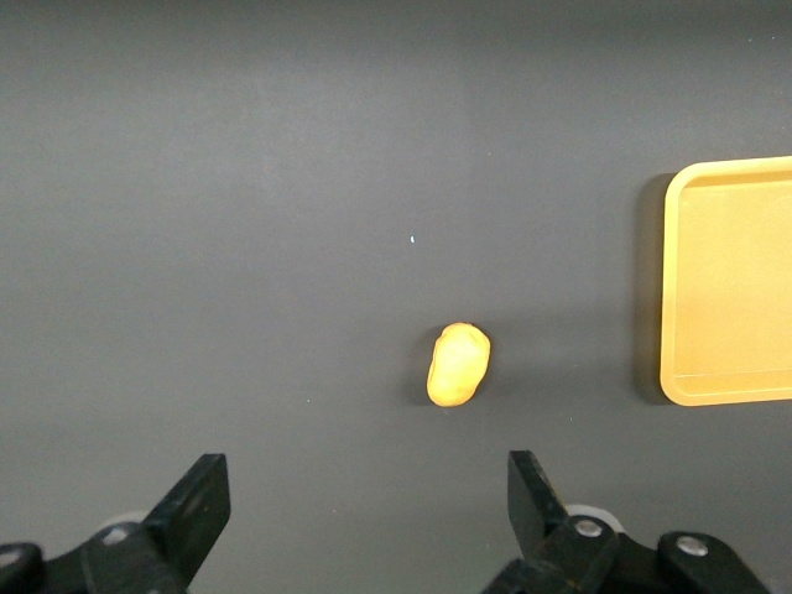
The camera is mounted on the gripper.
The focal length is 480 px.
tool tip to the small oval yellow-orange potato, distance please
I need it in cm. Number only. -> 33.7
